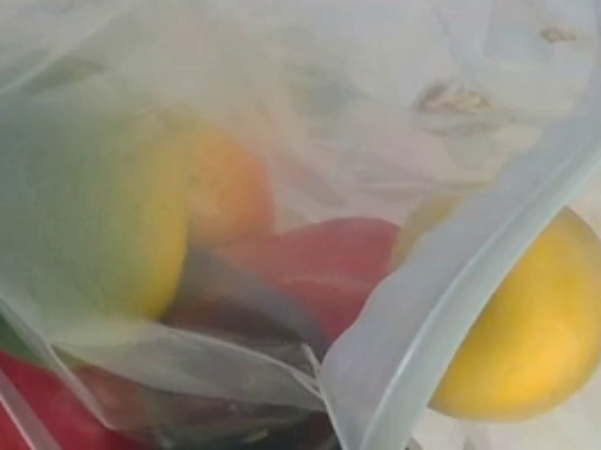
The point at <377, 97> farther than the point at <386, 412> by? 27.7 cm
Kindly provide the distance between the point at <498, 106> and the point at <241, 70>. 12.3 cm
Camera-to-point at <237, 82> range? 37.0 cm
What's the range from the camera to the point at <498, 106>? 41.3 cm
